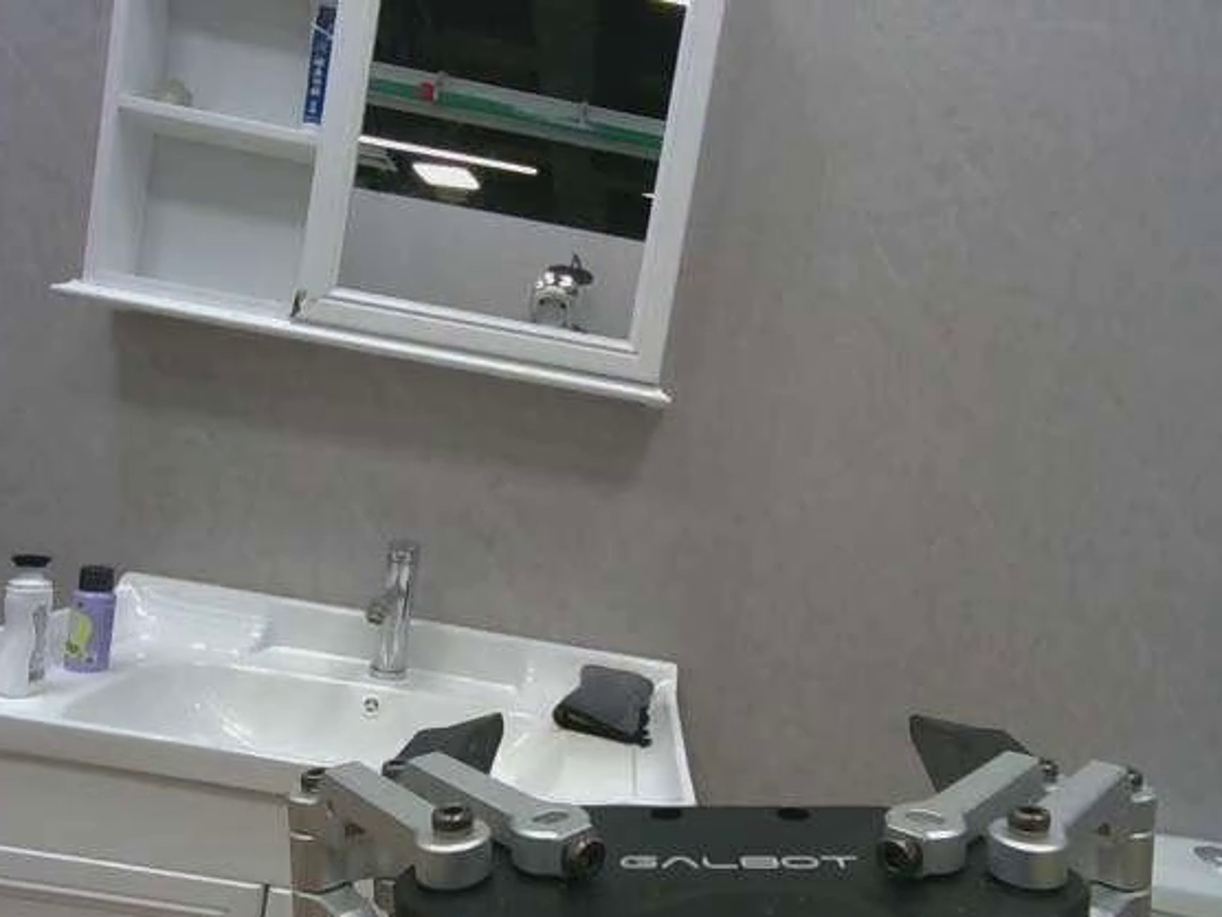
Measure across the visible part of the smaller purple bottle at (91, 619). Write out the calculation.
Actual size ~ 12.7 cm
Opposite edges: (84, 672), (99, 565)
Apparent size = sqrt((99 - 84)**2 + (672 - 565)**2) = 108 px
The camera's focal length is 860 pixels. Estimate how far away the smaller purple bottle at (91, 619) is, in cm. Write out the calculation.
Depth = focal length * actual size / apparent size = 860 * 12.7 / 108 = 101.1 cm
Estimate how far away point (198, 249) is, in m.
1.151
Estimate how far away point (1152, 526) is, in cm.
125.0
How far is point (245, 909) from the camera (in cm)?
79.6
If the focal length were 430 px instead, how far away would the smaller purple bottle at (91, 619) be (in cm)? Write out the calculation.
Depth = focal length * actual size / apparent size = 430 * 12.7 / 108 = 50.6 cm
